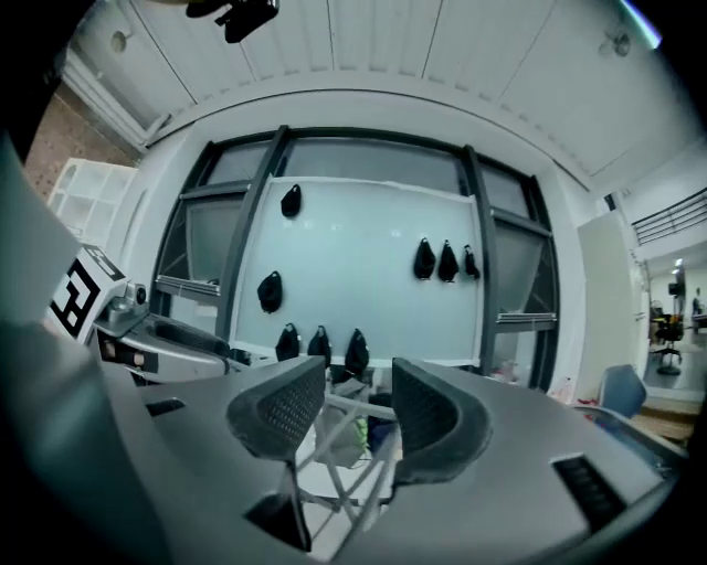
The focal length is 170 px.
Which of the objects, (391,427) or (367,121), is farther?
(367,121)

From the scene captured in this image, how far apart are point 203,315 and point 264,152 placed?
1.57m

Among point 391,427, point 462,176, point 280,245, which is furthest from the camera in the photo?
point 462,176

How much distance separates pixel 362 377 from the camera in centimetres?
87.7

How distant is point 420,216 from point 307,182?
2.825 ft

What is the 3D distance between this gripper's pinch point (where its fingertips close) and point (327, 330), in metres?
0.90

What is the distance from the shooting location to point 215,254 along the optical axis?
1.12 meters

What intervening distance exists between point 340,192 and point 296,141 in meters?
0.83

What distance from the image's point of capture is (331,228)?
1.07 m

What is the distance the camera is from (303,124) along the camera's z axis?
3.792 ft

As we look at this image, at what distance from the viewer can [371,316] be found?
0.97 m

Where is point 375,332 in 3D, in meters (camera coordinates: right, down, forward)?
(0.120, 0.336, 0.957)

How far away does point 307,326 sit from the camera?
957mm

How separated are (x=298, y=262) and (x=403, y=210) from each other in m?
0.79

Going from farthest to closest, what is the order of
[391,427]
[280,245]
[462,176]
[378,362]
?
[462,176]
[280,245]
[378,362]
[391,427]

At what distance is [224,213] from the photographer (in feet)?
3.73

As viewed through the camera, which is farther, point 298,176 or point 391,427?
point 298,176

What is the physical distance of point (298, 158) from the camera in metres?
1.25

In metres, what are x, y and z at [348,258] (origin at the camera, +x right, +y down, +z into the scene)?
(-0.039, -0.108, 1.031)

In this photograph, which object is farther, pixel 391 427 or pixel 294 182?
pixel 294 182

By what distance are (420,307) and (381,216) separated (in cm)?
64.2

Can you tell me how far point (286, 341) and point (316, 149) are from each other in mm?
1560

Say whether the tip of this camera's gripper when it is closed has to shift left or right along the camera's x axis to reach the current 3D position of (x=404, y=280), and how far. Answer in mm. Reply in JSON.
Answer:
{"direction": "right", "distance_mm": 317}

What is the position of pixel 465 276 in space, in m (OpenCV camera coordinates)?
(0.752, 0.002, 1.016)

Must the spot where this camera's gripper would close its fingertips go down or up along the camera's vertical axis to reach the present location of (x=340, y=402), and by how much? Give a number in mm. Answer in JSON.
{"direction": "down", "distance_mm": 239}

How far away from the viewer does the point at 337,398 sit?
1.120ft

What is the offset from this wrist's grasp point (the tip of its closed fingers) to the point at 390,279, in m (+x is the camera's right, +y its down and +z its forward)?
(0.226, -0.031, 0.905)
